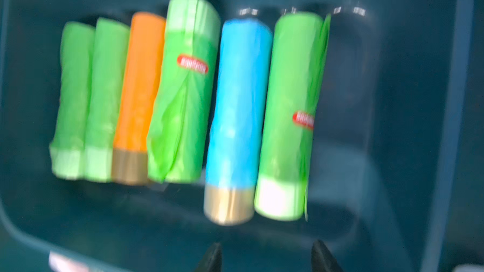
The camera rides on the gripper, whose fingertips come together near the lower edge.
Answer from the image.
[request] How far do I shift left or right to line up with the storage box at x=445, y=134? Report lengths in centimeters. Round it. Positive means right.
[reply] 9
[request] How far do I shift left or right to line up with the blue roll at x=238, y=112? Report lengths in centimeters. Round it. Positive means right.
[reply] -2
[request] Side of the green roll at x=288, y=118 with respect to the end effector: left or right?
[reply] right
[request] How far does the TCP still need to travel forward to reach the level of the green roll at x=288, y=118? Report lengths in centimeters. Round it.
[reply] 7
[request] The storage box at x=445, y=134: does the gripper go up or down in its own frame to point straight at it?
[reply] up
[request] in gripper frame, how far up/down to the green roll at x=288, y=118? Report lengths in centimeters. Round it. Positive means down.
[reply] -5
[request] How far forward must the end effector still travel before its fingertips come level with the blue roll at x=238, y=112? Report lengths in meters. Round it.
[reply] 0.07
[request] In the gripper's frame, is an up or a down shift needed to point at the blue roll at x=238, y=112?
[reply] up
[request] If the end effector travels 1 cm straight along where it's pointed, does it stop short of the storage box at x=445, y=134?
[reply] Yes.
